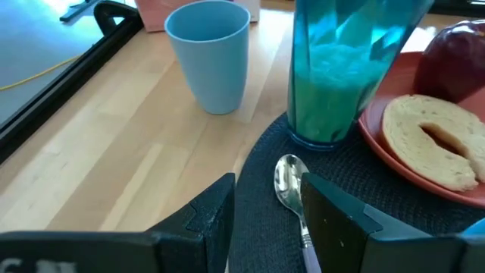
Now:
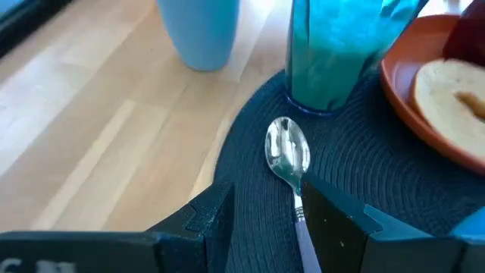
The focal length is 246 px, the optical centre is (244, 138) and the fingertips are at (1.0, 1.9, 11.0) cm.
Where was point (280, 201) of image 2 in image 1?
[289, 229]
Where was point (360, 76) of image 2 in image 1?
[357, 108]
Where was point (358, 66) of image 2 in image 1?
[355, 99]
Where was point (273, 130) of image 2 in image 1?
[281, 166]
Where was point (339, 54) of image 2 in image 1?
[336, 90]
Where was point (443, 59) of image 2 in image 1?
[410, 94]
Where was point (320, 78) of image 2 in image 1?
[322, 112]
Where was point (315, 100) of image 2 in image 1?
[319, 133]
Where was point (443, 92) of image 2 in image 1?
[409, 123]
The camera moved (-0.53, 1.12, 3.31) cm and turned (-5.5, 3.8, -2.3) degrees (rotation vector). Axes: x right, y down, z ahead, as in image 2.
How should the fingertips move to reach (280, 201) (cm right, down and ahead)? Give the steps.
Same point in image 1: (289, 229)
Lens distortion: small
Corrected for the turn = (289, 229) rotated by (5.5, -3.8, 2.3) degrees = (268, 204)
Shift in x = 268 - 280 = -12 px
Pixels from centre = 268 - 244 = 24 px
Depth = (focal length × move right - pixels from centre × move ahead) / shift = (246 × (-0.53) - 24 × 3.31) / (-12) = (-130.38 - 79.44) / (-12) = -209.82 / (-12) = 17.5 cm
Right of the camera = (x - centre x) × depth / focal length = (280 - 244) × 17.5 / 246 = 2.6 cm
Down from the camera = (y - centre y) × depth / focal length = (201 - 138) × 17.5 / 246 = 4.5 cm
Offset = (right, down, depth) - fingertips = (2.6, 4.5, 17.5) - (1.0, 1.9, 11.0) = (1.6, 2.6, 6.5) cm
Between the fingers? no
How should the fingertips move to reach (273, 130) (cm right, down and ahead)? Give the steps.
Same point in image 1: (281, 166)
Lens distortion: small, but there's too little parallax to triangulate reliably
Depth ≈ 19.8 cm
Right of the camera = (x - centre x) × depth / focal length = (273 - 244) × 19.8 / 246 = 2.3 cm
Down from the camera = (y - centre y) × depth / focal length = (130 - 138) × 19.8 / 246 = -0.6 cm
Offset = (right, down, depth) - fingertips = (2.3, -0.6, 19.8) - (1.0, 1.9, 11.0) = (1.3, -2.5, 8.8) cm
Between the fingers? no
